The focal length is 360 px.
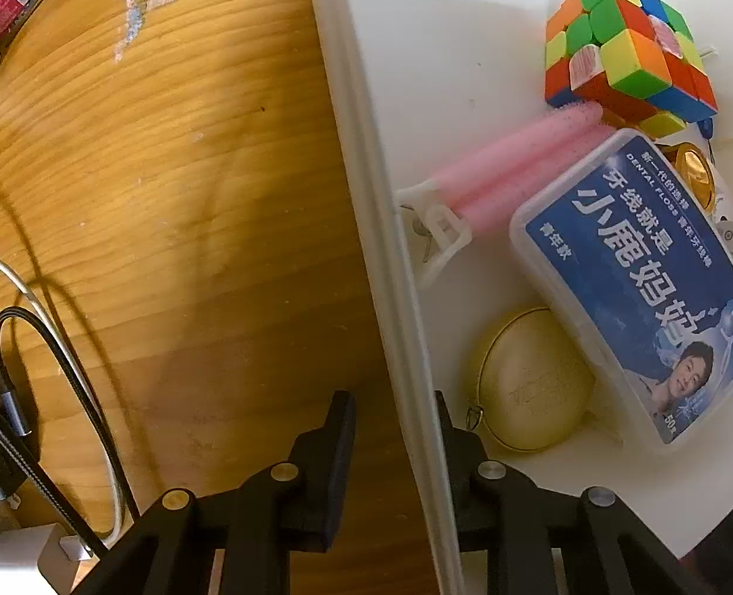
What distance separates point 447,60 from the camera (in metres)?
0.12

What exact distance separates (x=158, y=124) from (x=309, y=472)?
5.02 inches

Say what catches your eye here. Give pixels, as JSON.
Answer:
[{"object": "blue floss box", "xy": [638, 288]}, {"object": "charger", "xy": [16, 414]}, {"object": "colour cube", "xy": [626, 52]}, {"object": "white bin", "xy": [361, 152]}, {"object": "round yellow case", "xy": [532, 382]}]

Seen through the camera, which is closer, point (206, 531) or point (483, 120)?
point (206, 531)

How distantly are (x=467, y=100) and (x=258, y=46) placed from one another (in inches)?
3.23

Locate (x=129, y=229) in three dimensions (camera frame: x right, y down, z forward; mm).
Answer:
(-87, -25, 110)

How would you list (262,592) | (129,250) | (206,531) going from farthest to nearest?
(129,250), (206,531), (262,592)

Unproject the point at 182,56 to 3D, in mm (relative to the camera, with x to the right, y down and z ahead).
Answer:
(-73, -95, 105)

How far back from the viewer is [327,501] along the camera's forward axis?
0.07 meters

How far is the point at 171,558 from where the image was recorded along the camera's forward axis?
0.05m

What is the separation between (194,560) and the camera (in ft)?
0.18

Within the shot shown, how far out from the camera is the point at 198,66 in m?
0.11

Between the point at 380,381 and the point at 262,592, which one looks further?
the point at 380,381

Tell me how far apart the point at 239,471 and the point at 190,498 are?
56 millimetres

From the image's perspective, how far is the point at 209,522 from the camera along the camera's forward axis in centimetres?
6.7

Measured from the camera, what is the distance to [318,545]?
0.205ft

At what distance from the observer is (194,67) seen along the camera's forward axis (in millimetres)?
106
